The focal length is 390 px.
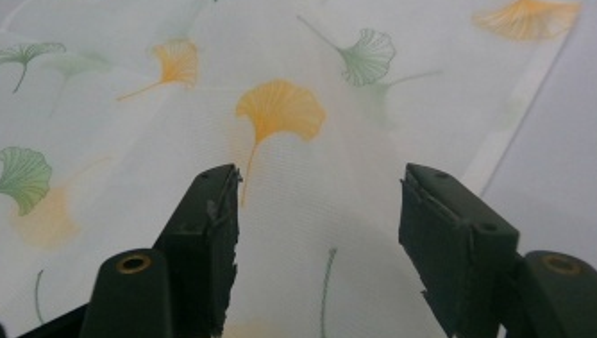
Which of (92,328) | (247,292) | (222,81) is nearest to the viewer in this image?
(92,328)

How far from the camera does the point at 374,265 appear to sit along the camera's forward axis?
0.535 ft

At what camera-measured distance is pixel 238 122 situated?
8.58 inches

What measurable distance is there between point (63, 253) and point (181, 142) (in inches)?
3.23

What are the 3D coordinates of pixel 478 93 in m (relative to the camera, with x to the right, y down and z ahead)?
(0.092, -0.039, 0.202)

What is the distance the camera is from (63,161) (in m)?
0.225

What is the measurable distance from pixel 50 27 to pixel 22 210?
17.0 centimetres

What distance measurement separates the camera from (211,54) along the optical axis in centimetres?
25.4

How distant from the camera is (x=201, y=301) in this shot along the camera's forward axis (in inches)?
2.91

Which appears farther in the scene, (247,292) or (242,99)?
(242,99)

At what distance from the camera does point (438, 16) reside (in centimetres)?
23.6

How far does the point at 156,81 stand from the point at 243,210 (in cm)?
11.8

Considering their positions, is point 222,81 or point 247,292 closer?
point 247,292

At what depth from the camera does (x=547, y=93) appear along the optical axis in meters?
0.195

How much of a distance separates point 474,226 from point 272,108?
15.9 centimetres

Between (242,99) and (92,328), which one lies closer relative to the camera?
(92,328)

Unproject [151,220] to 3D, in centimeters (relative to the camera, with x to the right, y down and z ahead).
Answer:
(-7.4, 2.6, 19.2)

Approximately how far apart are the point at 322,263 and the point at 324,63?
4.81 inches

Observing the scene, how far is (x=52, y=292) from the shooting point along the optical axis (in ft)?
0.592

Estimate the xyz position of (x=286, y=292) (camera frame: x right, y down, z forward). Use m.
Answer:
(-0.005, 0.052, 0.162)

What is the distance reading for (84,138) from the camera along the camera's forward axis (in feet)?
0.761

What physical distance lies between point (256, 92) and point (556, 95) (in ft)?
0.511

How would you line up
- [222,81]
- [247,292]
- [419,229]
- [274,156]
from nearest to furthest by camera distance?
[419,229], [247,292], [274,156], [222,81]
